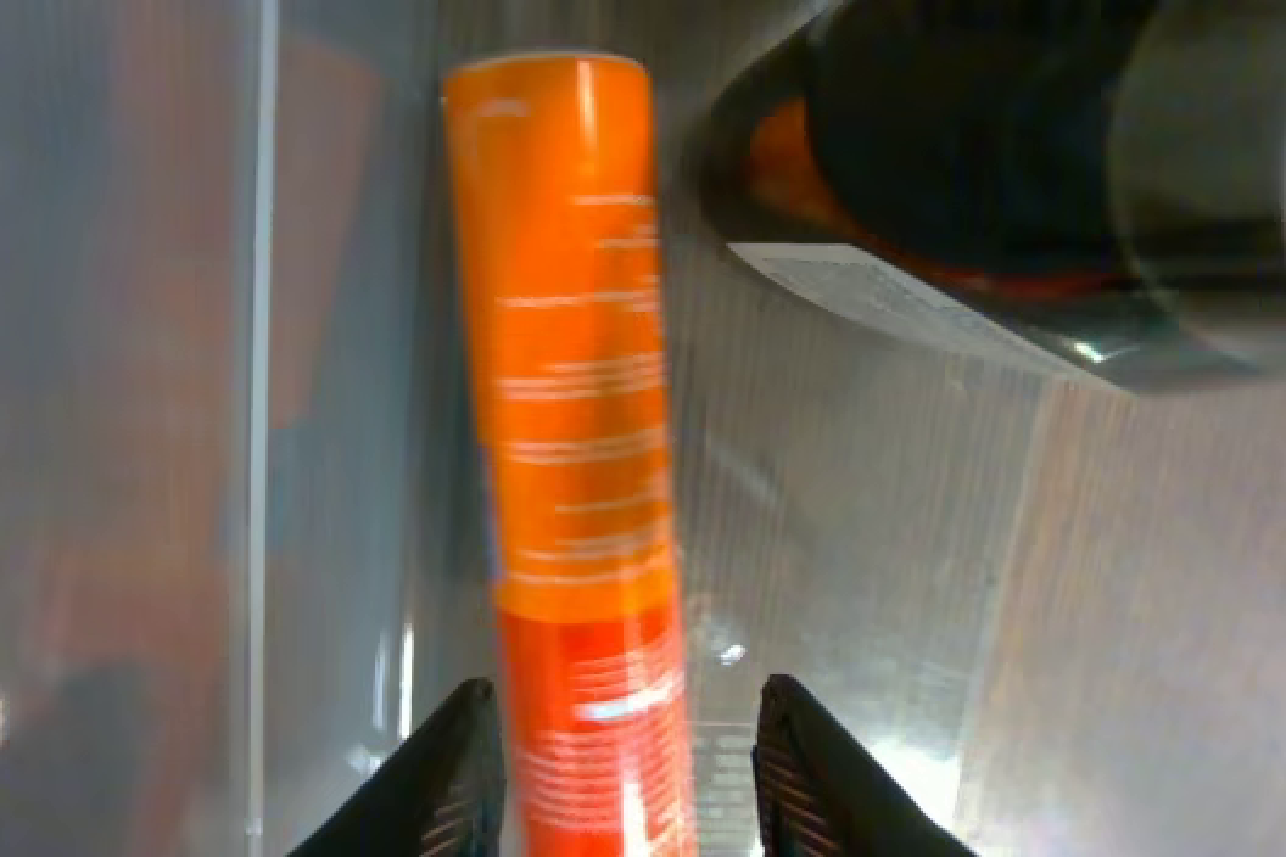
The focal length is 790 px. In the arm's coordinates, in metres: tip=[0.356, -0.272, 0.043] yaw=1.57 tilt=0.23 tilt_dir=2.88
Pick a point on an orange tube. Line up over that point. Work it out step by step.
Orange tube: pixel (544, 110)
Going straight down, the gripper lands at: (613, 560)
Gap right in the picture ≈ -0.009 m
Gap up in the picture ≈ 0.071 m
Picture right, in the arm's axes = (cos(yaw), sin(yaw)) = (cos(1.57), sin(1.57)) = (0.001, 1.000)
Picture up, in the arm's axes = (-sin(yaw), cos(yaw)) = (-1.000, 0.001)
Move = gap right × picture right + gap up × picture up = -0.009 × (0.001, 1.000) + 0.071 × (-1.000, 0.001) = (-0.071, -0.009) m
Goal = tip + move = (0.356, -0.272) + (-0.071, -0.009) = (0.285, -0.281) m
Length of the move = √((-0.071)² + (-0.009)²) = 0.072 m
Lined up before moving (within 0.02 m)? 0.072 ≥ 0.02, so no
